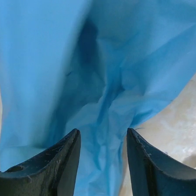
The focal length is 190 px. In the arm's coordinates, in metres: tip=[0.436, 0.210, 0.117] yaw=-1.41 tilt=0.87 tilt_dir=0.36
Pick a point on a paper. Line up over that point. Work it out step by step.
Paper: at (106, 65)
Spot straight below the gripper: (118, 122)
Gap right in the picture: about -0.010 m
Gap up in the picture: about 0.062 m
Picture right, in the arm's axes = (cos(yaw), sin(yaw)) = (cos(-1.41), sin(-1.41)) = (0.160, -0.987)
Picture up, in the arm's axes = (-sin(yaw), cos(yaw)) = (0.987, 0.160)
Move = gap right * picture right + gap up * picture up = -0.010 * (0.160, -0.987) + 0.062 * (0.987, 0.160) = (0.060, 0.020) m
Target = tip + move = (0.436, 0.210) + (0.060, 0.020) = (0.496, 0.230) m
Length of the move = sqrt(0.060^2 + 0.020^2) = 0.063 m
Already lined up (within 0.02 m)? 0.063 >= 0.02, so no
